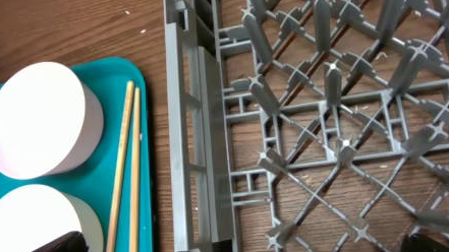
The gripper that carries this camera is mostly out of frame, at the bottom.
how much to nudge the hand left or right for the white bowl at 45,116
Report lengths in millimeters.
left 216 mm

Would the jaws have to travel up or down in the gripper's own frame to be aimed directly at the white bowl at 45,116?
down

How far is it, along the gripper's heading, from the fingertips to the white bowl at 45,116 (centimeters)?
25.4 cm

